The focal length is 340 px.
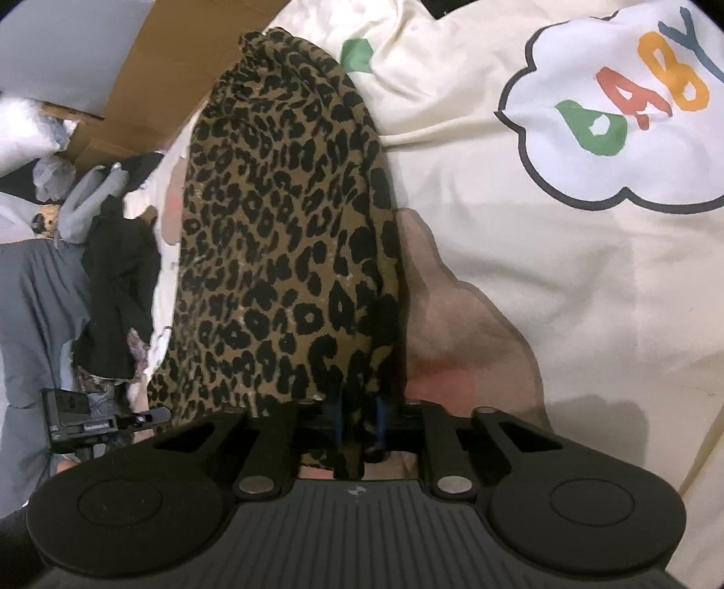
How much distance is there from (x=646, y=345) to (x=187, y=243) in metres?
0.402

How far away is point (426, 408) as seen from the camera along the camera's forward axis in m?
0.093

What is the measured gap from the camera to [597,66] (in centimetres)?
10.1

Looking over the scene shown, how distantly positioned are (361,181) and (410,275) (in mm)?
59

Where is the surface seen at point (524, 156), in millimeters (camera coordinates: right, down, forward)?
(77, -70, 132)

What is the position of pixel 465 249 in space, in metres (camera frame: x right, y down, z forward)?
(0.049, -0.027, 0.149)

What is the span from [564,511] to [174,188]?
627 mm

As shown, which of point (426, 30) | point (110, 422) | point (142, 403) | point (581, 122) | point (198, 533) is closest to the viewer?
point (198, 533)

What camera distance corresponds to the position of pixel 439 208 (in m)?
0.160

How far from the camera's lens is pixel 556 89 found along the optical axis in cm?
11.8

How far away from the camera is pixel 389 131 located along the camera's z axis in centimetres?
18.5

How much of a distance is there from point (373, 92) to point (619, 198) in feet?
0.560

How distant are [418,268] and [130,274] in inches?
20.65

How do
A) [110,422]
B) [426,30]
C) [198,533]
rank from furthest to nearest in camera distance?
1. [110,422]
2. [426,30]
3. [198,533]

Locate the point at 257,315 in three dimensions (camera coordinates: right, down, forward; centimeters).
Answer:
(-7.6, 0.6, 24.0)

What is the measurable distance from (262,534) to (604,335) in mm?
128

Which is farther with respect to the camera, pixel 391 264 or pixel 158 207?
pixel 158 207

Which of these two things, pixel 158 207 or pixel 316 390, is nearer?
pixel 316 390

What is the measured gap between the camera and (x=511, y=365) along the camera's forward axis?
129mm

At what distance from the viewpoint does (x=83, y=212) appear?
2.101 feet

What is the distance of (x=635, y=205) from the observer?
0.098 meters

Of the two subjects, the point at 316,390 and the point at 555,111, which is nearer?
the point at 555,111

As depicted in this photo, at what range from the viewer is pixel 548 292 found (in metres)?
0.122
